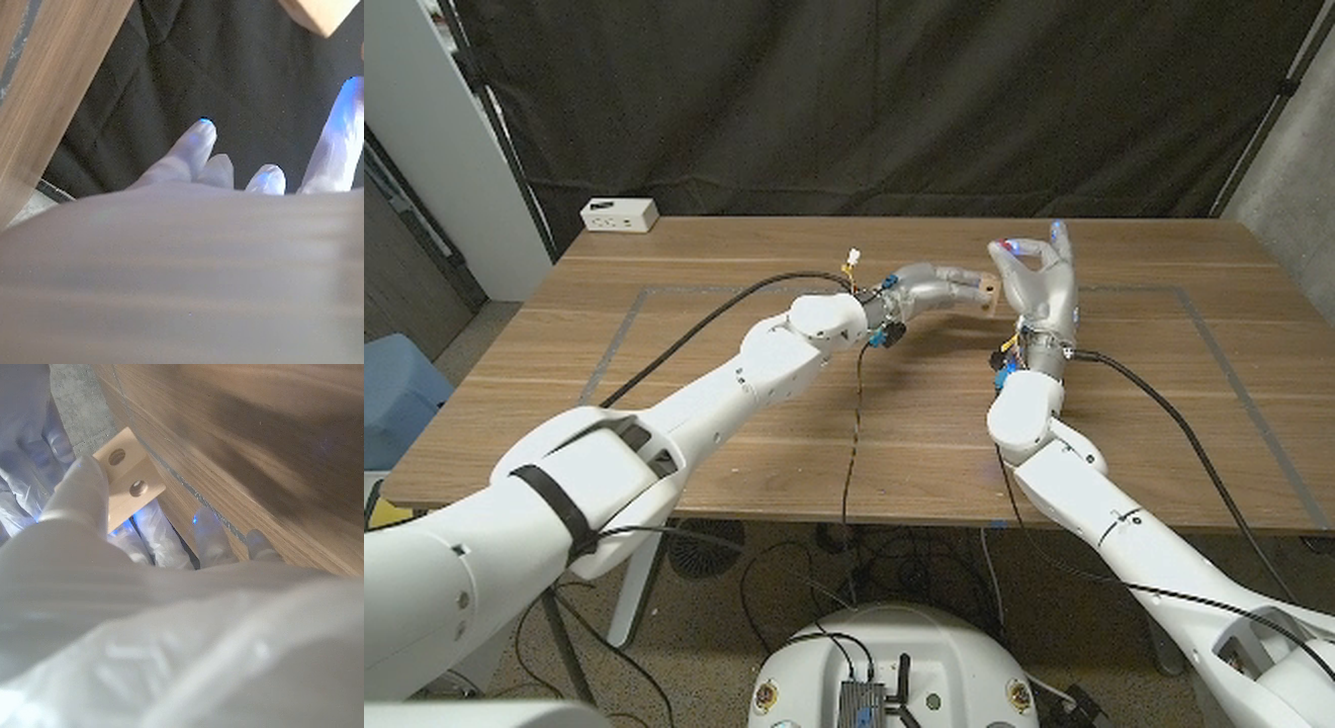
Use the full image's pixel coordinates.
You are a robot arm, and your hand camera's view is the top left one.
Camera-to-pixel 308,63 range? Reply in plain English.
From the look of it, pixel 308,63 is 19.7 in from the camera.
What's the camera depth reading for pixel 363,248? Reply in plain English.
Pixel 363,248 sits 1.9 in from the camera.
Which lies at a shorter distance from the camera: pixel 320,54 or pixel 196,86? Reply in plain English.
Of the two, pixel 320,54 and pixel 196,86, the one nearest the camera is pixel 320,54.
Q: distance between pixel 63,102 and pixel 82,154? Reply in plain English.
distance from pixel 63,102 to pixel 82,154 is roughly 6.4 in
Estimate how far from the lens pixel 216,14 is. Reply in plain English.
Pixel 216,14 has a depth from the camera of 19.7 in.
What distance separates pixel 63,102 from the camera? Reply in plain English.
The distance between the lens and pixel 63,102 is 20.9 in.
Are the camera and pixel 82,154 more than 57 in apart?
no
